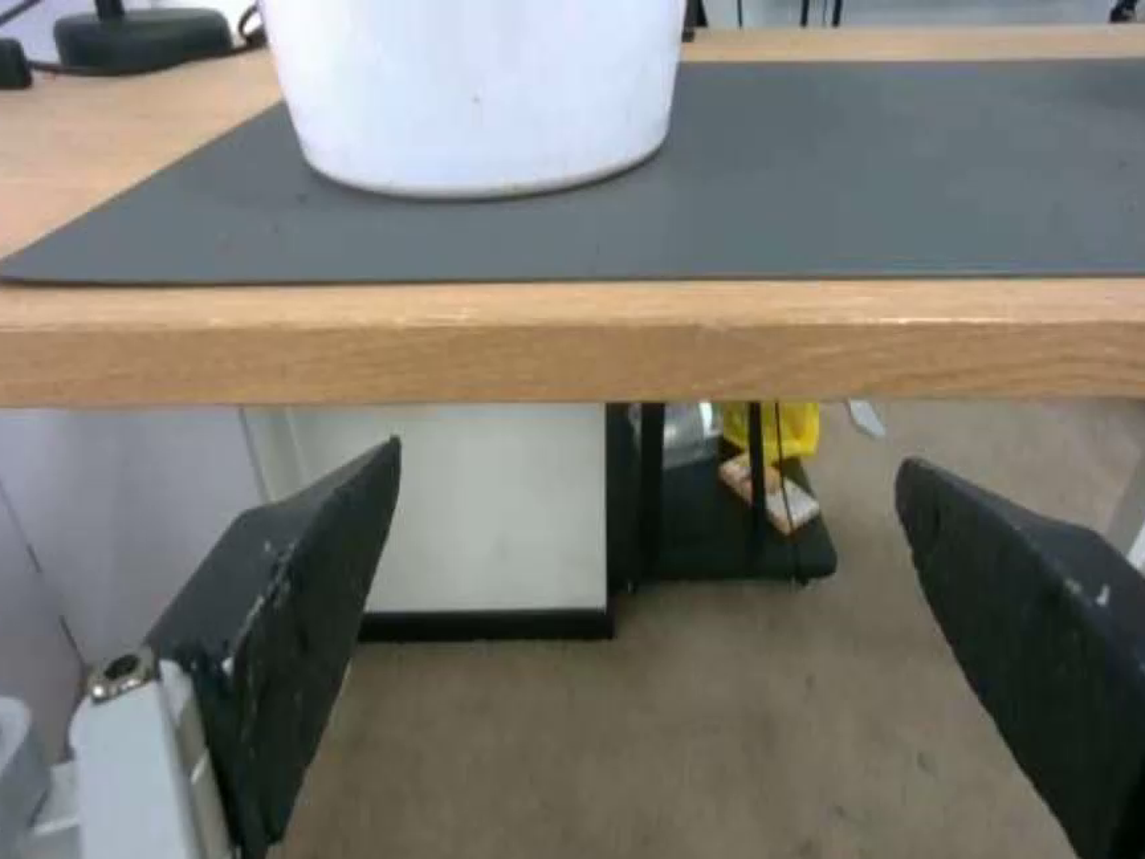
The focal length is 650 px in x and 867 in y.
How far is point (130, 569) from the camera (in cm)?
106.3
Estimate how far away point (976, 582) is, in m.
0.103
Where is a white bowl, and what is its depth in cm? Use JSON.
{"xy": [418, 97], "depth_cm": 26.4}
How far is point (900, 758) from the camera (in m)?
1.014
